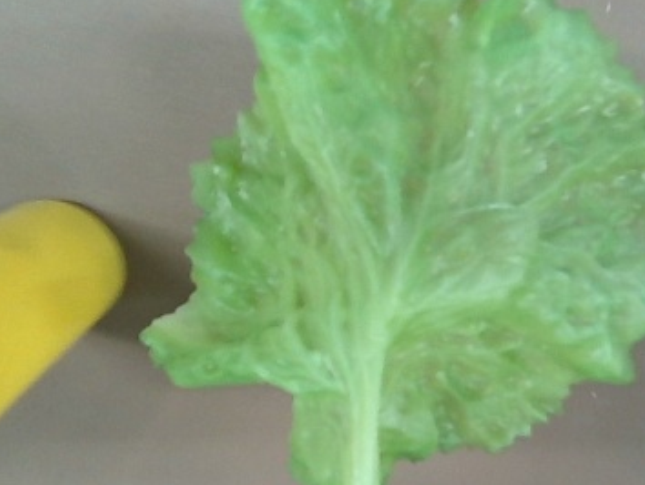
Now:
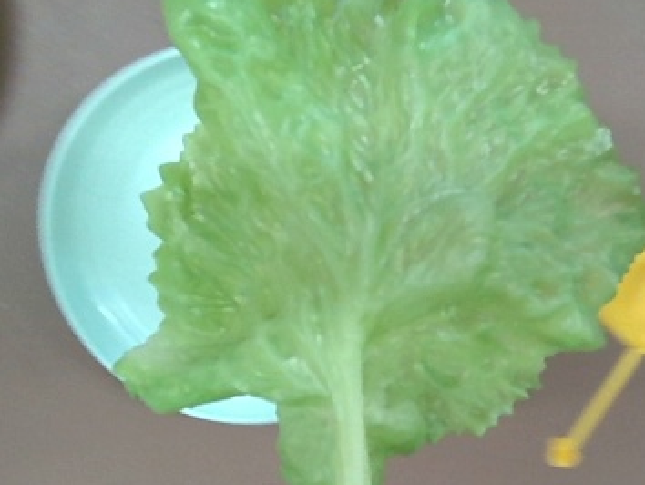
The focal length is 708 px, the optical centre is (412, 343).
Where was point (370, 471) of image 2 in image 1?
moved
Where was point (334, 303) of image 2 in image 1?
moved
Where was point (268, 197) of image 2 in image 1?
moved
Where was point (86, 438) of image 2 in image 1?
out of view
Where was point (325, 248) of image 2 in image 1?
moved
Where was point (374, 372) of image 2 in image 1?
moved
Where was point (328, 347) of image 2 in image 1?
moved
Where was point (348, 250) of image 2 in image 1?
moved
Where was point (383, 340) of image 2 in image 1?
moved
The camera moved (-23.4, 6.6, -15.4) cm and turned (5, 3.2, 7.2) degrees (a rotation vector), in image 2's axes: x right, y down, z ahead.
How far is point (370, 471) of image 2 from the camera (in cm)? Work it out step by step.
Same point in image 1: it moved, so can't triangulate
Depth ≈ 15.0 cm
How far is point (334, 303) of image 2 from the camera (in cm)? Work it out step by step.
Same point in image 1: it moved, so can't triangulate
Depth ≈ 14.1 cm
